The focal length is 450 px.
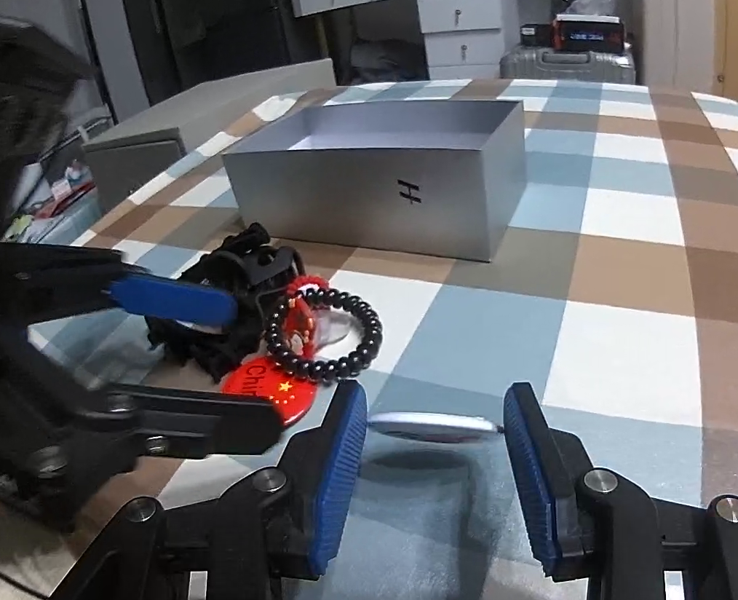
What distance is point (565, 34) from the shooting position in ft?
3.853

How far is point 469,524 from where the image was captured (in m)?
0.129

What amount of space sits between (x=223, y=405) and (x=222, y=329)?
0.346 feet

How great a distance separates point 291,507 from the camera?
7.8 centimetres

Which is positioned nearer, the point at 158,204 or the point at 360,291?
the point at 360,291

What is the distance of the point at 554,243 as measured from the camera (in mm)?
235

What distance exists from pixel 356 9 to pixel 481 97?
1980mm

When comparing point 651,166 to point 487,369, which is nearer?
point 487,369

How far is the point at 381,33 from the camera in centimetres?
204.3

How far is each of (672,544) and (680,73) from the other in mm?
1754

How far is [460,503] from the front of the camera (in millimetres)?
135

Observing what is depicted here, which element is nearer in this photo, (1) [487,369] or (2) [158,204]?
(1) [487,369]

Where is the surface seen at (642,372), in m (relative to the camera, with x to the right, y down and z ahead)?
(0.108, 0.031, 0.154)

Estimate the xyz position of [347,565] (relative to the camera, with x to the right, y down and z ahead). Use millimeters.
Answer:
(-10, 85, 126)

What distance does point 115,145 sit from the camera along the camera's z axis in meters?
0.655

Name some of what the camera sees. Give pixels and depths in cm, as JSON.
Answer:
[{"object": "checked counter", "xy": [680, 354], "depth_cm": 15.4}, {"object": "pin badge", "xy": [432, 425], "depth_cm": 12.8}, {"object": "open silver box", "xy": [381, 202], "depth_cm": 24.4}]

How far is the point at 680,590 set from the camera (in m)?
0.087

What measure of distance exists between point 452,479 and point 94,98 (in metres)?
3.652
